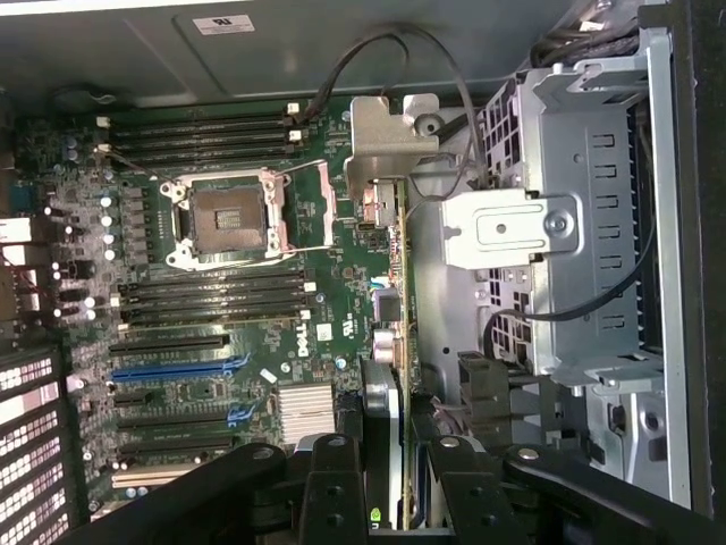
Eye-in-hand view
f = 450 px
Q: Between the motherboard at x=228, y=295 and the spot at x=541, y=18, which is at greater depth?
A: motherboard at x=228, y=295
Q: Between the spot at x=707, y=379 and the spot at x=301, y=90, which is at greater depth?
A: spot at x=301, y=90
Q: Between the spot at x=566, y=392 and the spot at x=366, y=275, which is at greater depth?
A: spot at x=366, y=275
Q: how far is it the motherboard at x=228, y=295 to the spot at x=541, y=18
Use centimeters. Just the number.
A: 28.4
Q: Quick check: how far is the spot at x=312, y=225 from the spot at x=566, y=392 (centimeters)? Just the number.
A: 21.6
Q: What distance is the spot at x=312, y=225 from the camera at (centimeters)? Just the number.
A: 35.4
